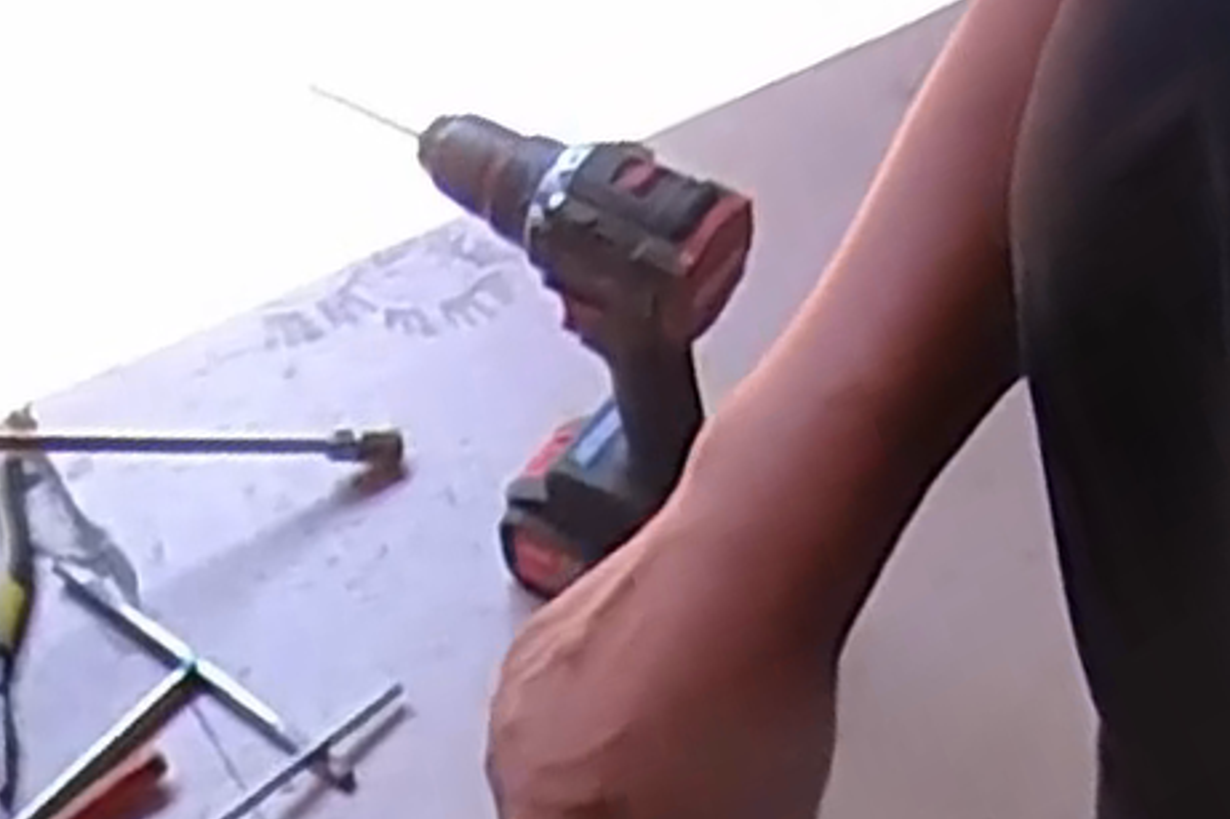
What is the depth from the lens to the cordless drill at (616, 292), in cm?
73.9
